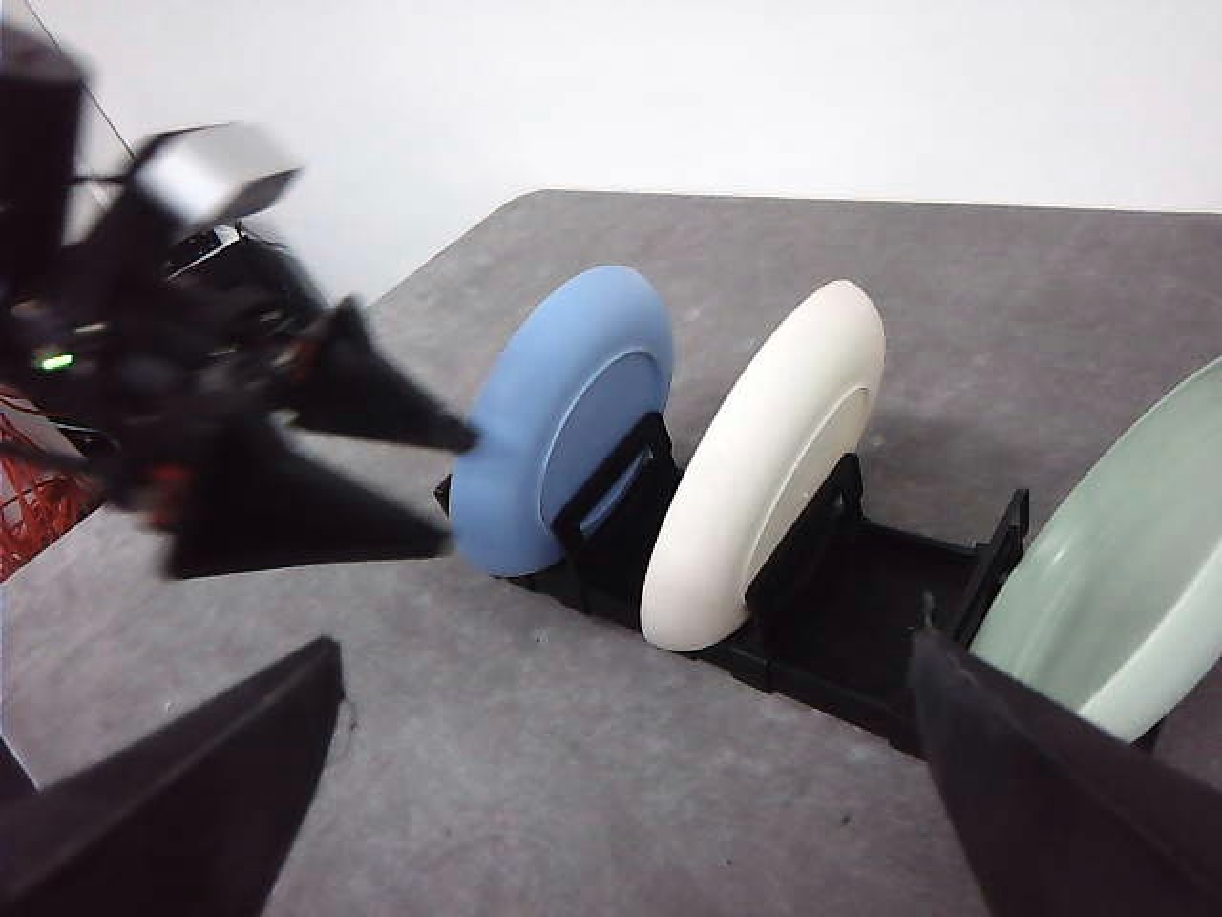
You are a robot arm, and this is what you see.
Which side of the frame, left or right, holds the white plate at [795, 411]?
Right
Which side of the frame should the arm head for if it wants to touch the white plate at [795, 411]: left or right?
Right
